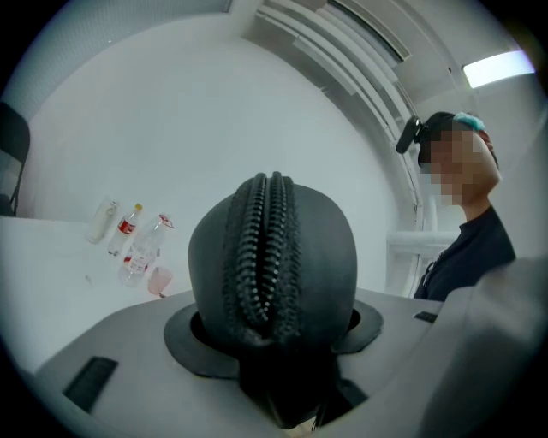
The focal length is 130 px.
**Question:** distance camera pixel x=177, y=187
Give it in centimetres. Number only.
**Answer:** 46.3

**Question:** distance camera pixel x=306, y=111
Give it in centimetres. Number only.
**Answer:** 83.4

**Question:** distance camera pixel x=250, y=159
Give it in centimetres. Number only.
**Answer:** 61.3

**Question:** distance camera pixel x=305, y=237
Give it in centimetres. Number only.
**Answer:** 6.2

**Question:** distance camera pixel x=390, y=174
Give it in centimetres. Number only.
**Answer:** 144.5

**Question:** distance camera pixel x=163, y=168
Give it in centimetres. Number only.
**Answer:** 43.5

